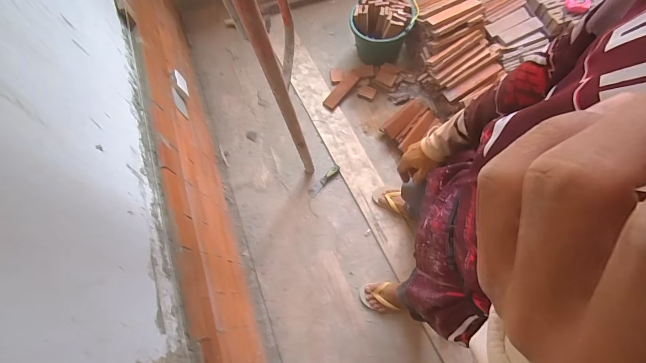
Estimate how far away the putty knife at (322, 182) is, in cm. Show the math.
Edges: (310, 194), (339, 166)
True size parallel to the image plane ≈ 18.0 cm
Apparent size = sqrt((339 - 310)^2 + (194 - 166)^2) = 40 px
Focal length ≈ 320 px
Depth = focal length * true size / apparent size = 320 * 18.0 / 40 = 144.0 cm
